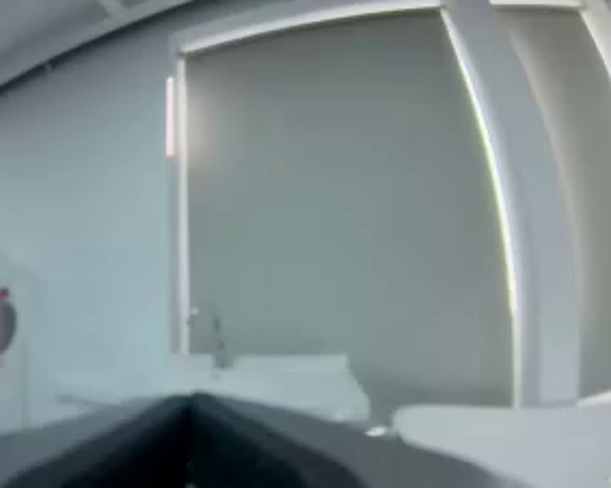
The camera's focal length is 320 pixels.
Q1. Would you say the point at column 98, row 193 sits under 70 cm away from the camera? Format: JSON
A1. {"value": false}

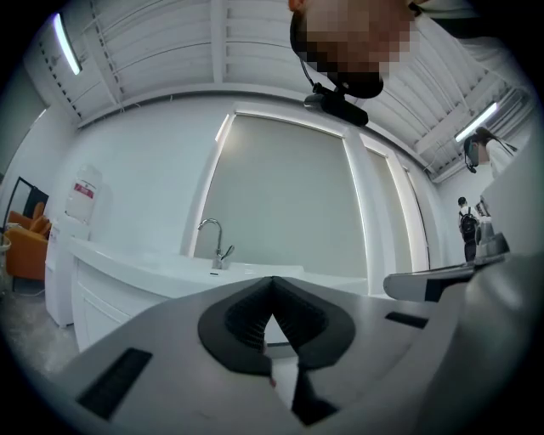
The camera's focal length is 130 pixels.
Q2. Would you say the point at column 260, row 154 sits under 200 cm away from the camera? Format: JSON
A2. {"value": true}

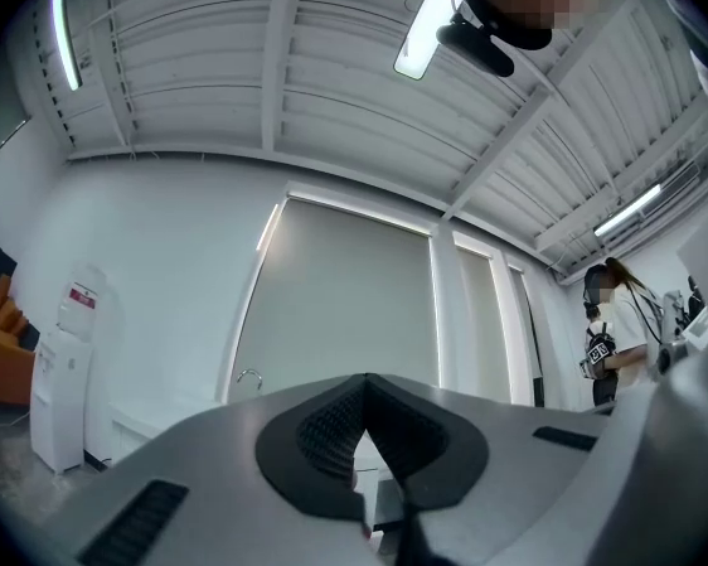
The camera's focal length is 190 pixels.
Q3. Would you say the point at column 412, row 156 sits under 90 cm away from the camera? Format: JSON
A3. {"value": false}

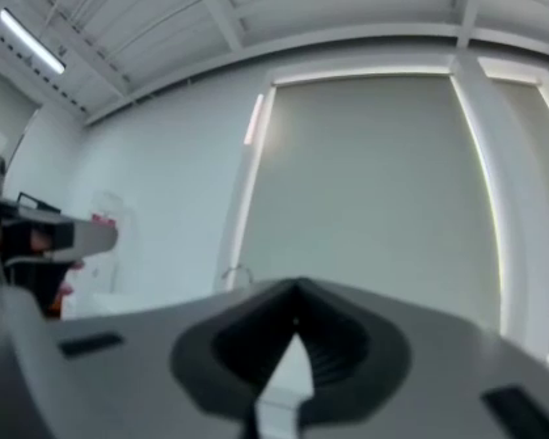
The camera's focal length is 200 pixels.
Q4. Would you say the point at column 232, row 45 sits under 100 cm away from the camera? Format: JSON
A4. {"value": false}

